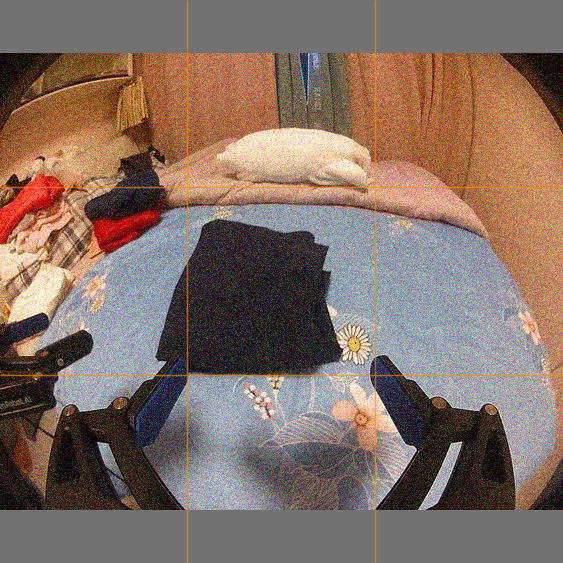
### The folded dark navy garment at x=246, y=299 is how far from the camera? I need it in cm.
26

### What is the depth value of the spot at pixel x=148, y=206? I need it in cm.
51

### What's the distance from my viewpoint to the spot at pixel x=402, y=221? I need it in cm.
50

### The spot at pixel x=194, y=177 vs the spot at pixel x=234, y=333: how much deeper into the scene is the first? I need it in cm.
41

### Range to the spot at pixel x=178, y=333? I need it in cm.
22

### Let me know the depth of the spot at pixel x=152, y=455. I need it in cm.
15

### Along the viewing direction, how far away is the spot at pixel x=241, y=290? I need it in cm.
27

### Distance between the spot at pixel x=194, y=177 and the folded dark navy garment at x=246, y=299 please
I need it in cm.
63

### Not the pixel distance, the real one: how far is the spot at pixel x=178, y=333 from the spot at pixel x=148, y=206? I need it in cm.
50

